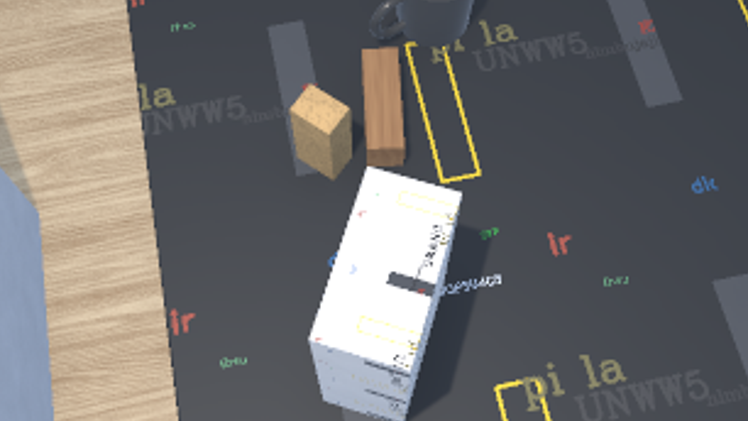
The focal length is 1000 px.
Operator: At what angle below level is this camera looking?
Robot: 69 degrees
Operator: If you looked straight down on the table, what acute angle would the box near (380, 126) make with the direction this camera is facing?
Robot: 2 degrees
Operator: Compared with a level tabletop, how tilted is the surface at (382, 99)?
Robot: 0 degrees
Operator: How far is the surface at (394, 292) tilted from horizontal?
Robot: 0 degrees
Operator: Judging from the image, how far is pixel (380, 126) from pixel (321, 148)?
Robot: 7 centimeters
